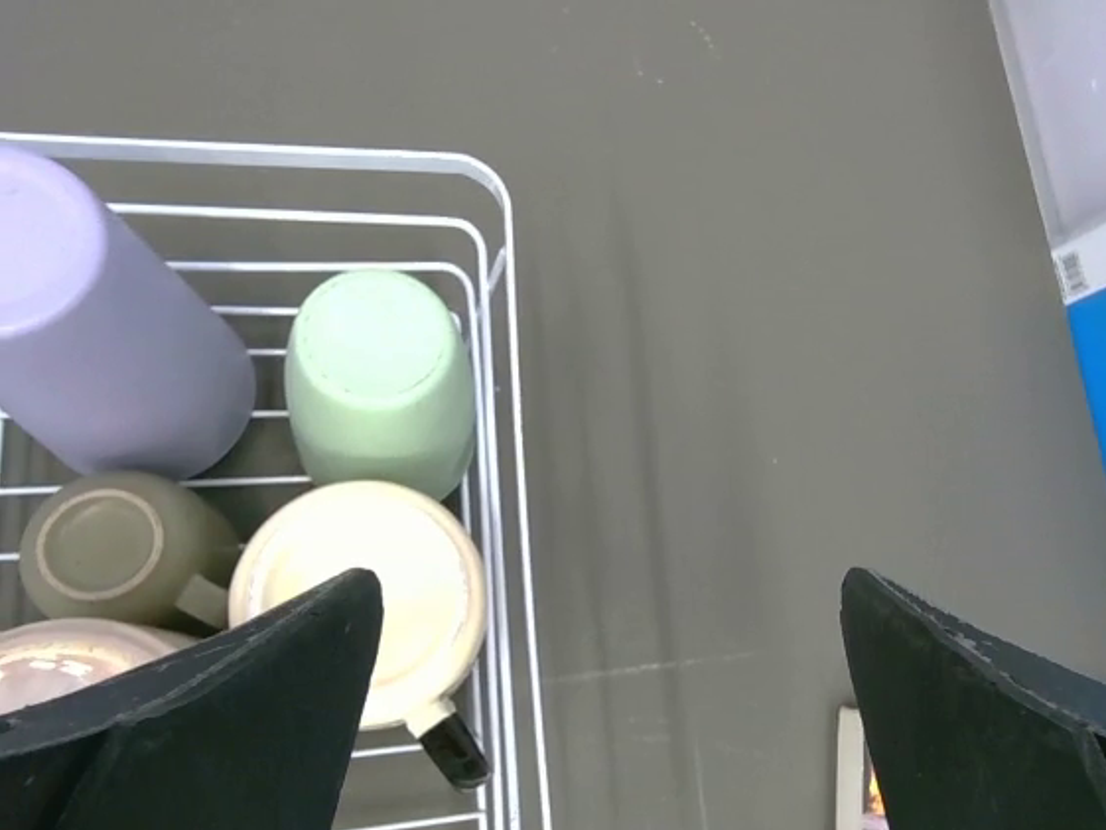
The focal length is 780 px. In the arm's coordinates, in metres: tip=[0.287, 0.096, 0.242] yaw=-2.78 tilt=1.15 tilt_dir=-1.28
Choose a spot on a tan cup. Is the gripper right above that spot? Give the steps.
Tan cup: pixel (123, 547)
Going straight down, the gripper lands at: (541, 640)
Gap right in the picture: about -0.150 m
Gap up in the picture: about 0.028 m
Picture right, in the arm's axes = (cos(yaw), sin(yaw)) = (cos(-2.78), sin(-2.78)) = (-0.935, -0.354)
Picture up, in the arm's axes = (-sin(yaw), cos(yaw)) = (0.354, -0.935)
Move = gap right * picture right + gap up * picture up = -0.150 * (-0.935, -0.354) + 0.028 * (0.354, -0.935) = (0.150, 0.027) m
New position = tip + move = (0.287, 0.096) + (0.150, 0.027) = (0.437, 0.123) m
Length of the move = sqrt(0.150^2 + 0.027^2) = 0.152 m
Lined up (within 0.02 m)? 0.152 >= 0.02, so no
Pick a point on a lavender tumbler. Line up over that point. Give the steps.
Lavender tumbler: pixel (123, 373)
Going straight down, the gripper lands at: (541, 640)
Gap right in the picture: about -0.147 m
Gap up in the picture: about 0.082 m
Picture right, in the arm's axes = (cos(yaw), sin(yaw)) = (cos(-2.78), sin(-2.78)) = (-0.935, -0.354)
Picture up, in the arm's axes = (-sin(yaw), cos(yaw)) = (0.354, -0.935)
Move = gap right * picture right + gap up * picture up = -0.147 * (-0.935, -0.354) + 0.082 * (0.354, -0.935) = (0.166, -0.025) m
New position = tip + move = (0.287, 0.096) + (0.166, -0.025) = (0.453, 0.071) m
Length of the move = sqrt(0.166^2 + (-0.025)^2) = 0.168 m
Lined up to begin with (within 0.02 m)? 0.168 >= 0.02, so no
